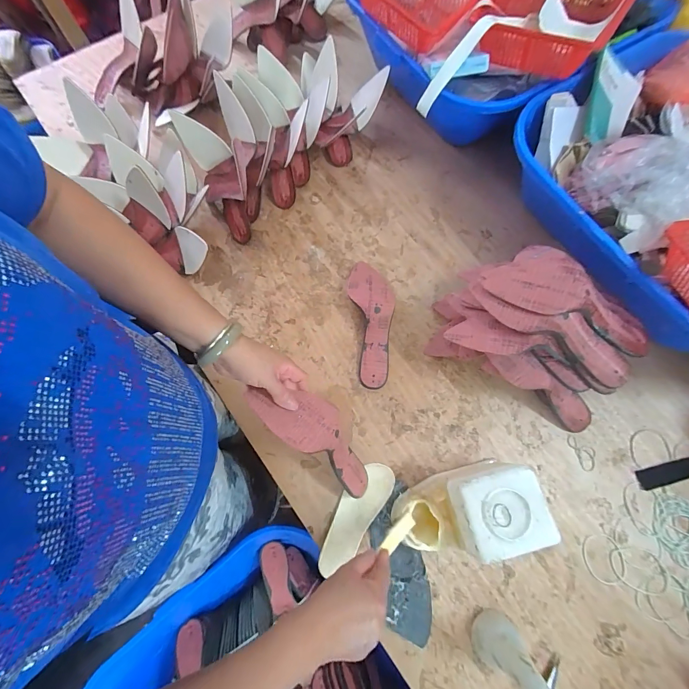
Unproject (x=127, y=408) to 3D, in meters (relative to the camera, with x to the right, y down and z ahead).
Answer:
(-0.155, 0.045, 0.240)

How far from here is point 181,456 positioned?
30.5 cm

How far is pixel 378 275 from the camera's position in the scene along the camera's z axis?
26.95 inches

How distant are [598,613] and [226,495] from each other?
1.966 ft

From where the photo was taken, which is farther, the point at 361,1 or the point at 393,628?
the point at 361,1

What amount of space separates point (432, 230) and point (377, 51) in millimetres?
408

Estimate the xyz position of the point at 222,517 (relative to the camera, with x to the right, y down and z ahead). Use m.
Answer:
(-0.191, 0.271, 0.529)

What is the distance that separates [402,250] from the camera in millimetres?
722

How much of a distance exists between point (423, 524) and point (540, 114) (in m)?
0.763

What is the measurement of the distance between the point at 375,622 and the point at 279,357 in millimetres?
313

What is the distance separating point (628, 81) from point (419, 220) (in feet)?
1.535

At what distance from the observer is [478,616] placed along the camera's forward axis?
512mm

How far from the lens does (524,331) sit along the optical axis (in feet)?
1.589

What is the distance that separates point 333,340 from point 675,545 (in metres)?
0.656

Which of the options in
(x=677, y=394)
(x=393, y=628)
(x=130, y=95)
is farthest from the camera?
(x=130, y=95)

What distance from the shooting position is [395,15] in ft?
2.168

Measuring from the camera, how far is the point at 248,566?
700 millimetres

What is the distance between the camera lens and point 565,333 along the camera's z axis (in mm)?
487

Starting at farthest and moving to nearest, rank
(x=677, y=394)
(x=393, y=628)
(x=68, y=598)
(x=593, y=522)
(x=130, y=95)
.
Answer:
1. (x=130, y=95)
2. (x=677, y=394)
3. (x=593, y=522)
4. (x=393, y=628)
5. (x=68, y=598)

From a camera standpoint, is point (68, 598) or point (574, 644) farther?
point (574, 644)

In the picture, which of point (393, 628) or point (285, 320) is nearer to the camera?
point (393, 628)

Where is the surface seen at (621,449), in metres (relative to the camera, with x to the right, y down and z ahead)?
(0.488, 0.184, 0.593)

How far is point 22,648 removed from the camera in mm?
161
